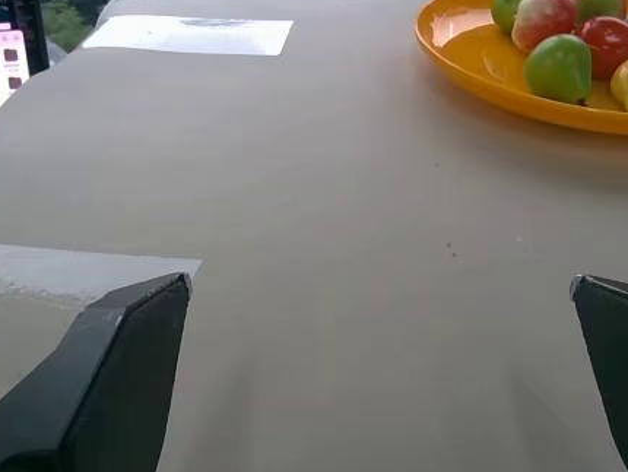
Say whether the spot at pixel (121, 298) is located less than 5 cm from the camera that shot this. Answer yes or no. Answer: No
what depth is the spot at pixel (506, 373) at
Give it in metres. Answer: Close to 0.158 m.
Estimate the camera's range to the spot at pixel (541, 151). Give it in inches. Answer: I'd say 10.1 in.
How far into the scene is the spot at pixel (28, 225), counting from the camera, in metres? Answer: Its depth is about 0.223 m.
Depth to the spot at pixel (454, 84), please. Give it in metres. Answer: Close to 0.315 m.
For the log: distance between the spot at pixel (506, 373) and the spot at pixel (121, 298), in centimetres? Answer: It comes to 11.2 cm.
